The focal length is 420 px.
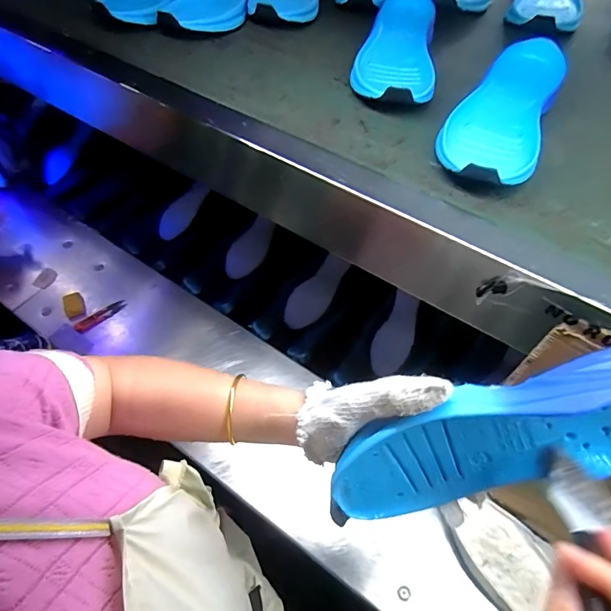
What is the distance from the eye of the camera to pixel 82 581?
214mm

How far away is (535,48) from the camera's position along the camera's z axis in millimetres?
497

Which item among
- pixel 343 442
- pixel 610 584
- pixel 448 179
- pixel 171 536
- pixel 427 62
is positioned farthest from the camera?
pixel 427 62

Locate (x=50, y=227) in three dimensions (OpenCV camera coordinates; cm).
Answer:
(-60.8, -18.5, 97.1)

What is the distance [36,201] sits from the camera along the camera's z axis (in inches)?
39.74

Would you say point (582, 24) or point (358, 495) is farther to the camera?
point (582, 24)

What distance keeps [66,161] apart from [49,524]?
1.17 m

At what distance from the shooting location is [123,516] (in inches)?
9.49

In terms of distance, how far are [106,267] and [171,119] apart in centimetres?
49.4

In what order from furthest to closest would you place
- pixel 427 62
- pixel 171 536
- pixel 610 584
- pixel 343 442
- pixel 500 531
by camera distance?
pixel 500 531 > pixel 427 62 > pixel 343 442 > pixel 171 536 > pixel 610 584

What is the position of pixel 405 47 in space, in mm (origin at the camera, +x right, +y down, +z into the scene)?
(123, -322, 537)

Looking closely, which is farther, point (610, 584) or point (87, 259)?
point (87, 259)

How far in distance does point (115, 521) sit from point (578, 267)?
15.47 inches

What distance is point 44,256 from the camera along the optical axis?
36.63 inches

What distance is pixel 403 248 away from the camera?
79.3cm

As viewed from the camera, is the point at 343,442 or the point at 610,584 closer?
the point at 610,584

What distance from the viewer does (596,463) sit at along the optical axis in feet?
0.96

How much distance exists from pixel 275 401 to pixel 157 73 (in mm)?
447

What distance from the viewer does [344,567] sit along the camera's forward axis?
61.2 cm

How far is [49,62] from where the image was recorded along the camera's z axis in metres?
0.58

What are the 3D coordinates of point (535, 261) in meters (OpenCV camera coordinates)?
(0.192, -0.037, 0.368)

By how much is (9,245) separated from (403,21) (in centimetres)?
90.6

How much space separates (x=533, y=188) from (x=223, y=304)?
62.2 cm
